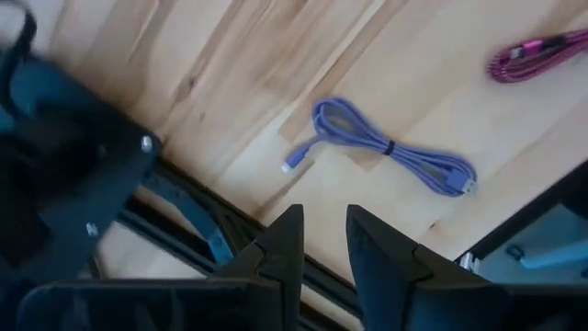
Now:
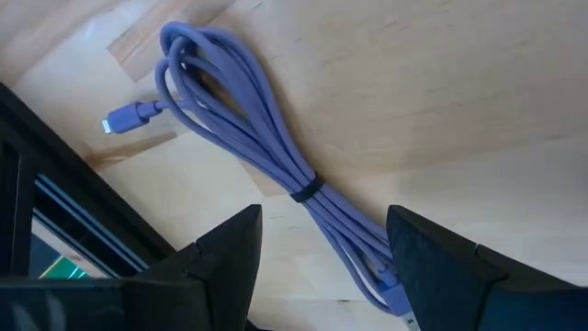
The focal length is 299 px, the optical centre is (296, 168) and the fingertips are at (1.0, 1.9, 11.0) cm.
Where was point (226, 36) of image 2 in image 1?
[340, 98]
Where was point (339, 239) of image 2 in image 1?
[412, 165]
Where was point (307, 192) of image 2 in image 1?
[390, 149]
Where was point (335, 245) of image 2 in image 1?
[411, 170]
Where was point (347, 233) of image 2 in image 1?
[413, 159]
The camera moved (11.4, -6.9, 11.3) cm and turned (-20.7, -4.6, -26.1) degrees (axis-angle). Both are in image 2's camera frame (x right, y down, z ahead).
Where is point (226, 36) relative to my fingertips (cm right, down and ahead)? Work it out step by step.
Same point in image 1: (340, 98)
Lens distortion: small
Without the rotation = (340, 98) rotated by (20.7, 4.6, 26.1) degrees = (431, 9)
Parallax in x = 431 - 226 = 205 px
Pixels from centre = 431 - 296 = 135 px
Depth = (focal length * move right - pixels from centre * move ahead) / parallax = (299 * 11.4 - 135 * 11.3) / 205 = (3408.6 - 1525.5) / 205 = 1883.1 / 205 = 9.2 cm
Right of the camera = (x - centre x) * depth / focal length = (226 - 296) * 9.2 / 299 = -2.2 cm
Down from the camera = (y - centre y) * depth / focal length = (36 - 168) * 9.2 / 299 = -4.1 cm
From the fingertips = (right, down, depth) - fingertips = (-2.2, -4.1, 9.2) - (1.0, 1.9, 11.0) = (-3.2, -6.0, -1.8) cm
Between the fingers? no
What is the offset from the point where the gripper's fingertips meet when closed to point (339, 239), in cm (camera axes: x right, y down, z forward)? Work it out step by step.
Same point in image 1: (412, 165)
Lens distortion: small
Without the rotation = (412, 165) rotated by (20.7, 4.6, 26.1) degrees = (459, 117)
Parallax in y = 117 - 239 = -122 px
Pixels from centre = 117 - 168 = -51 px
Depth = (focal length * move down - pixels from centre * move ahead) / parallax = (299 * (-6.9) - (-51) * 11.3) / (-122) = (-2063.1 - (-576.3)) / (-122) = -1486.8 / (-122) = 12.2 cm
Right of the camera = (x - centre x) * depth / focal length = (339 - 296) * 12.2 / 299 = 1.8 cm
Down from the camera = (y - centre y) * depth / focal length = (239 - 168) * 12.2 / 299 = 2.9 cm
From the fingertips = (right, down, depth) - fingertips = (1.8, 2.9, 12.2) - (1.0, 1.9, 11.0) = (0.8, 1.0, 1.2) cm
Between the fingers? maybe
